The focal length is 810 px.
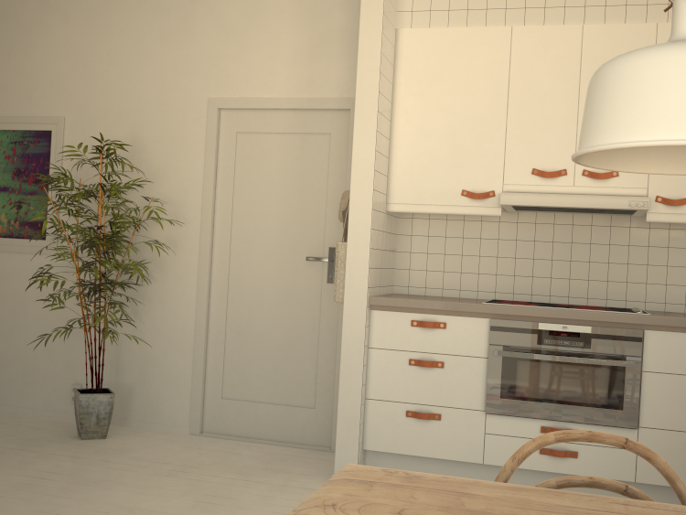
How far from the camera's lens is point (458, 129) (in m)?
4.15

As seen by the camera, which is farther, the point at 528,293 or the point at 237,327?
the point at 237,327

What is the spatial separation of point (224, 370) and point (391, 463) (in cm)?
132

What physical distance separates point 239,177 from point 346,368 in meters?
1.49

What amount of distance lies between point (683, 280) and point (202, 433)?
9.37 feet

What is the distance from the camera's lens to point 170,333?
4931mm

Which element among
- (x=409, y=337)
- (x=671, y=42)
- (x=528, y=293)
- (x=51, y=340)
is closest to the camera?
(x=671, y=42)

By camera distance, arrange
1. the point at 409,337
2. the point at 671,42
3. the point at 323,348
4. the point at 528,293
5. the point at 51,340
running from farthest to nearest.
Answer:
the point at 51,340 > the point at 323,348 > the point at 528,293 > the point at 409,337 > the point at 671,42

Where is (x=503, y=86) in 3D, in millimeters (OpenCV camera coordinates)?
(809, -862, 4087)

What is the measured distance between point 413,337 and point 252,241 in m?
1.34

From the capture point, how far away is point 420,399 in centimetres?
395

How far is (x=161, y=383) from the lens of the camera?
4945 mm

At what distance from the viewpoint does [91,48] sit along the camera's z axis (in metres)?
5.12

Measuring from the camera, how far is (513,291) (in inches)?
172

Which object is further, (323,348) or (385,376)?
(323,348)

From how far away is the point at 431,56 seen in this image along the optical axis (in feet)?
13.7

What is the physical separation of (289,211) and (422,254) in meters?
0.84

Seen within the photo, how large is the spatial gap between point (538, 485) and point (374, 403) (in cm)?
265

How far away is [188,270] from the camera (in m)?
4.91

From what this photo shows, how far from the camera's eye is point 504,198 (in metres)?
3.92

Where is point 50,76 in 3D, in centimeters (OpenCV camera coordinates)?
(-187, -116, 520)

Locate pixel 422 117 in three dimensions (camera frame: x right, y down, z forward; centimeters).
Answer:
(41, -72, 420)

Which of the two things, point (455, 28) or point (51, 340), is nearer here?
point (455, 28)
